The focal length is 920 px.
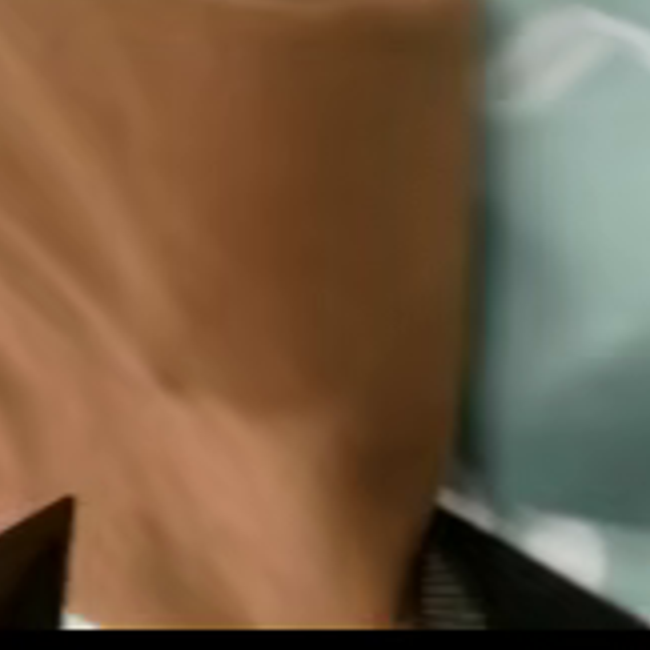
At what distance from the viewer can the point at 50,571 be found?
0.554ft

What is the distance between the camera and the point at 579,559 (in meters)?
0.158

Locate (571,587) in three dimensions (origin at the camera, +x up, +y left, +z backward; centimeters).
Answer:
(-4.2, -3.9, -14.9)

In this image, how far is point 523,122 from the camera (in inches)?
4.69

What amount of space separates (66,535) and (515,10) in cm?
12.6

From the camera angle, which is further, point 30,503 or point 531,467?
point 30,503

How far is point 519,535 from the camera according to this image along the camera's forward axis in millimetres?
165

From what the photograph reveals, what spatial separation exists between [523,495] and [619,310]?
41 mm

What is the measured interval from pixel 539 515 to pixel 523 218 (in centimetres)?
5.7

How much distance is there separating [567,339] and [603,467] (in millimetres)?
25

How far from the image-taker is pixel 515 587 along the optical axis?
149 millimetres

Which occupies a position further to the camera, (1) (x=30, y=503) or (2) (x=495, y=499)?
(1) (x=30, y=503)

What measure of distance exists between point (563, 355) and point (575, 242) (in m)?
0.018

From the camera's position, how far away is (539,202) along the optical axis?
0.124m

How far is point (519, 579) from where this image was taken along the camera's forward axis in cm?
15.1

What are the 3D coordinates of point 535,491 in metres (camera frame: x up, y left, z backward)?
(-0.028, -0.035, -0.156)

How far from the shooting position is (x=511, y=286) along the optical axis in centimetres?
13.3

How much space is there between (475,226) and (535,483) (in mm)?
48

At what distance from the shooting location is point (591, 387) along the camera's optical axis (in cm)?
13.9

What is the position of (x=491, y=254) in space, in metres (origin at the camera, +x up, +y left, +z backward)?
(0.010, -0.023, -0.131)
